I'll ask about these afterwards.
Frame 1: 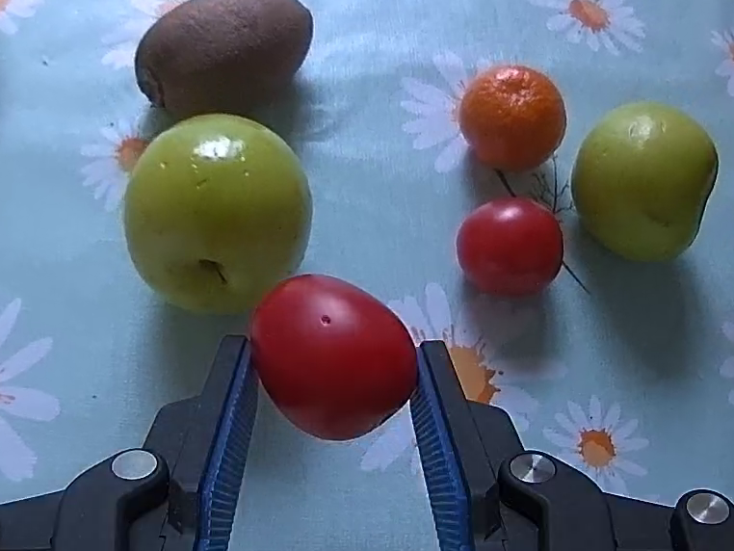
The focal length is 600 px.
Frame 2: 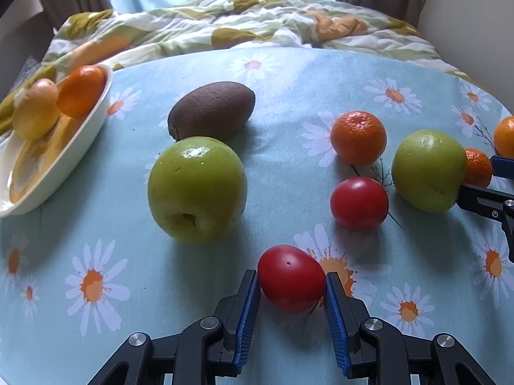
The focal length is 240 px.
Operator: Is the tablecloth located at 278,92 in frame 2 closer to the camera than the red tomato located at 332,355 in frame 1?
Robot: No
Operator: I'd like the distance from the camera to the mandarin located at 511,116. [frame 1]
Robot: 7.3 inches
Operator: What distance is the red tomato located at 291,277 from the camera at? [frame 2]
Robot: 4.1 inches
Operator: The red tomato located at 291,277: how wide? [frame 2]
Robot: 1.3 inches
